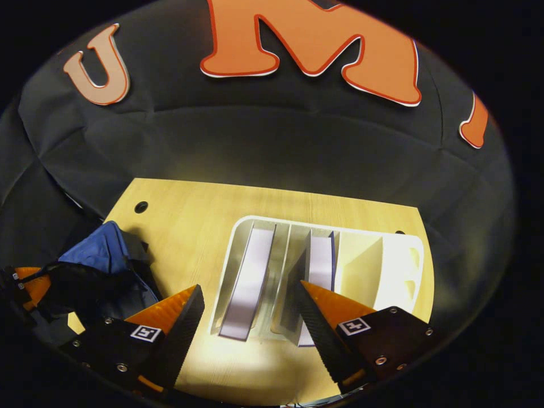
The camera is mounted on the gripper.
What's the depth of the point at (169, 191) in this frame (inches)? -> Somewhere near 23 inches.
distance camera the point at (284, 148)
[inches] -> Depth: 16 inches.
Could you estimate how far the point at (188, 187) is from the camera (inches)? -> The camera is 23 inches from the point at (188, 187).
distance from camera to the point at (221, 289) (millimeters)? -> It's 253 millimeters away.
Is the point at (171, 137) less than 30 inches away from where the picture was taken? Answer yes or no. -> yes
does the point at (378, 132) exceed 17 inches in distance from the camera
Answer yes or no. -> no
